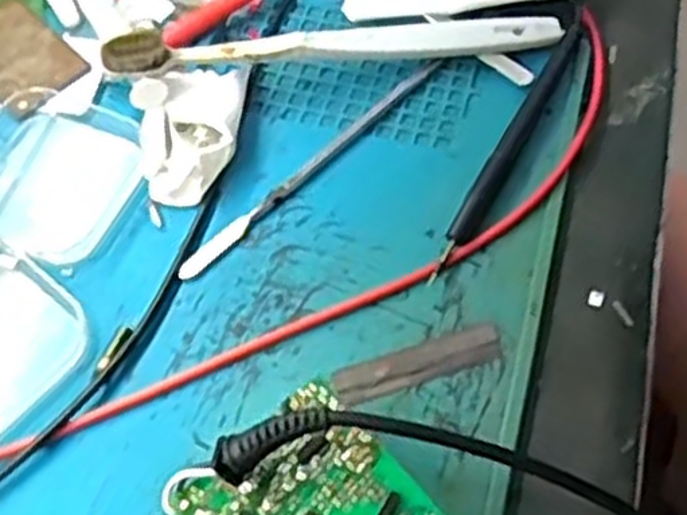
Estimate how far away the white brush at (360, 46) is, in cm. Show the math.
Edge pixels: (100, 55), (563, 29)
True size parallel to the image plane ≈ 18.9 cm
Size in pixels = √((563 - 100)² + (55 - 29)²) = 464 px
Focal length ≈ 940 px
Distance = focal length × true size / size in pixels = 940 × 18.9 / 464 = 38.3 cm
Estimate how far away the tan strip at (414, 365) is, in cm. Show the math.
Edge pixels: (333, 391), (500, 337)
True size parallel to the image plane ≈ 6.0 cm
Size in pixels = √((500 - 333)² + (391 - 337)²) = 176 px
Distance = focal length × true size / size in pixels = 940 × 6.0 / 176 = 32.0 cm
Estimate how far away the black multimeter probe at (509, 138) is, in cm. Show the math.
Edge pixels: (581, 13), (443, 260)
True size parallel to the image plane ≈ 11.1 cm
Size in pixels = √((581 - 443)² + (260 - 13)²) = 283 px
Distance = focal length × true size / size in pixels = 940 × 11.1 / 283 = 36.9 cm
